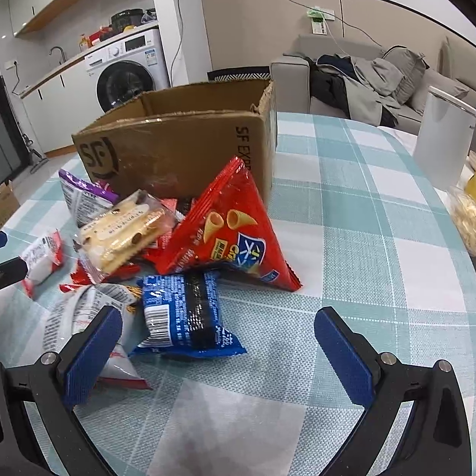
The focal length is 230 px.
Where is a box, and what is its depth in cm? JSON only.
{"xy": [165, 142], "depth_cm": 17.3}
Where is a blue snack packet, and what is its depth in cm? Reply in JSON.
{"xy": [180, 304], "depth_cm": 13.4}
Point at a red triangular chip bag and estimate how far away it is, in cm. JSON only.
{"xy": [227, 227], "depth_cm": 13.5}
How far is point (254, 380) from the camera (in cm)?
12.3
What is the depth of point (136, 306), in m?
0.147
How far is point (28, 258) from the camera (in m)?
0.192
